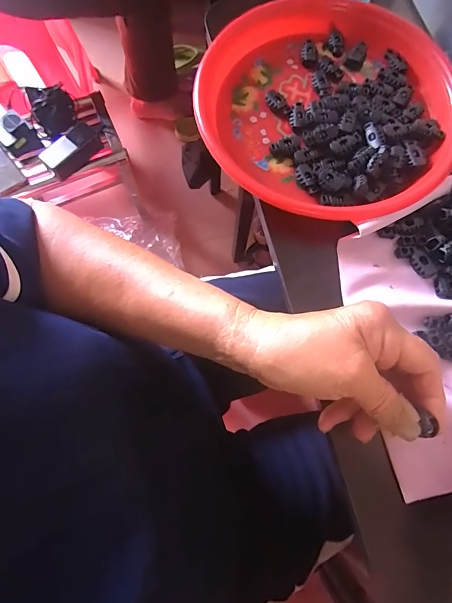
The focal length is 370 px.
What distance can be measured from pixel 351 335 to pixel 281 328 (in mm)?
42

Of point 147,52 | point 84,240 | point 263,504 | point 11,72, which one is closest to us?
point 84,240

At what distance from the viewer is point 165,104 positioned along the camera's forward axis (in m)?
1.162

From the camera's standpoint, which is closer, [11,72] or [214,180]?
[214,180]

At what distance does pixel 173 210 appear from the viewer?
1151 mm

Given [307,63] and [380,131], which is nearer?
[380,131]

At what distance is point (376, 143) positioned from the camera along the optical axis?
0.320m

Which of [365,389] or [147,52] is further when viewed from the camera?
[147,52]

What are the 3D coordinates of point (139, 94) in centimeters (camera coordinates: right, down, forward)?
(-27.3, -65.0, 113.3)

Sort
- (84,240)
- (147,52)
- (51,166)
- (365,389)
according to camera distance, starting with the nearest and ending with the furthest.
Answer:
1. (365,389)
2. (84,240)
3. (51,166)
4. (147,52)

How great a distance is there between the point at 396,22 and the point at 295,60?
9.9 cm

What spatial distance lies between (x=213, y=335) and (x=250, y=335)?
2.6cm

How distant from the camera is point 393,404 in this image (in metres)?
0.230

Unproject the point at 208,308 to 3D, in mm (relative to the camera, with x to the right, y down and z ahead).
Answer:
(-12, 5, 255)

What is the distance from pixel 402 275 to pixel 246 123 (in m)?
0.197

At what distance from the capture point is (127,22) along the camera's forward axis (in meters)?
0.896

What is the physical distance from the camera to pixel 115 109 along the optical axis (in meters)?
1.196

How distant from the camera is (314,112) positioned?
33.0 centimetres

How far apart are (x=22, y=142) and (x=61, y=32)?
0.458m

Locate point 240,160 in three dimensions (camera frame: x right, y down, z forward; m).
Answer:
(0.013, -0.127, 0.329)

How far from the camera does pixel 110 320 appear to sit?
0.294 m

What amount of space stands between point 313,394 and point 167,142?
1.181 meters

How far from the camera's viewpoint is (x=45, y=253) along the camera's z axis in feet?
0.937
